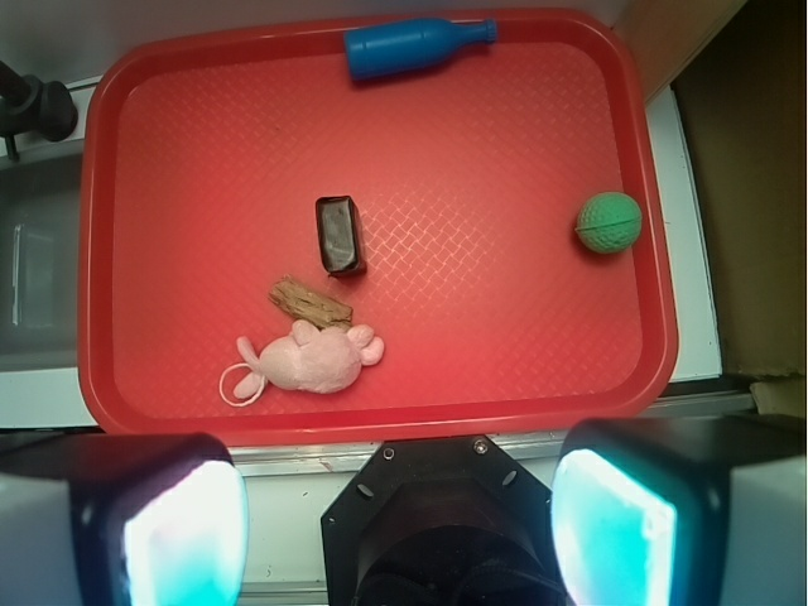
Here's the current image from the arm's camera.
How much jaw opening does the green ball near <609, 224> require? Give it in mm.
42

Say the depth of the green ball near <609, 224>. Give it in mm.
271

